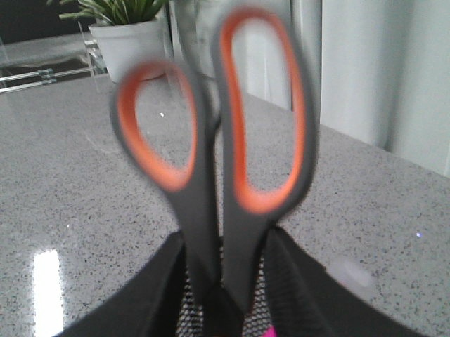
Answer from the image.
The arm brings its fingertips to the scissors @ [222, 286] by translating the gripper 2 millimeters left, 4 millimeters down and 11 millimeters back.
